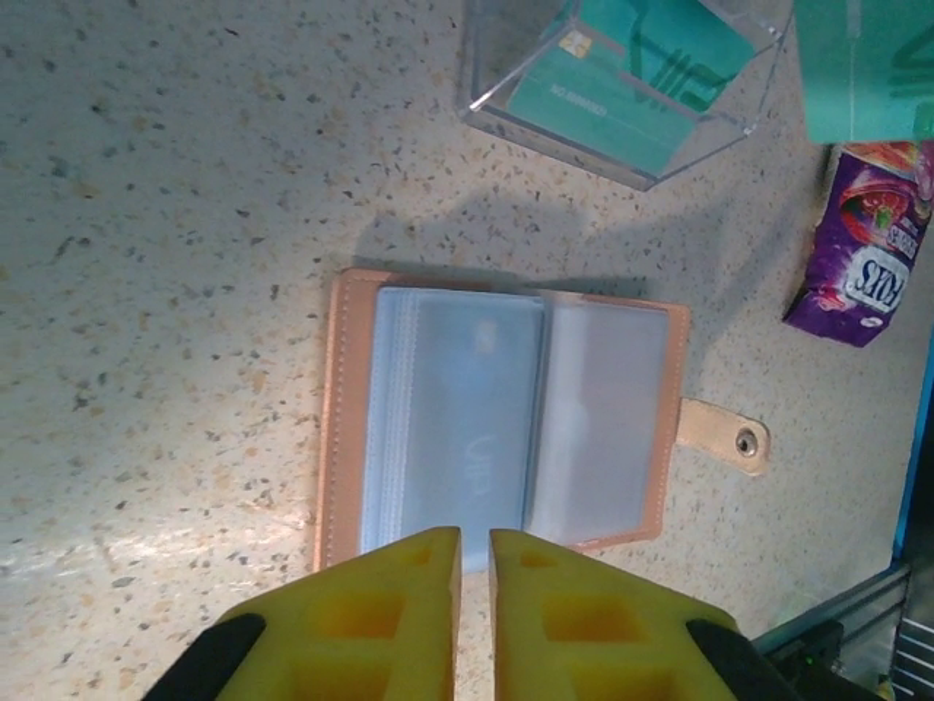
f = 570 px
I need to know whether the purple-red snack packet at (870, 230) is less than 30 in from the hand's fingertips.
Yes.
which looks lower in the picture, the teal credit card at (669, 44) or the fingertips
The fingertips.
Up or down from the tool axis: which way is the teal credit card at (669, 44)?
Up.
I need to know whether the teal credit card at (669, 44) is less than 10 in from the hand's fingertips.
Yes.
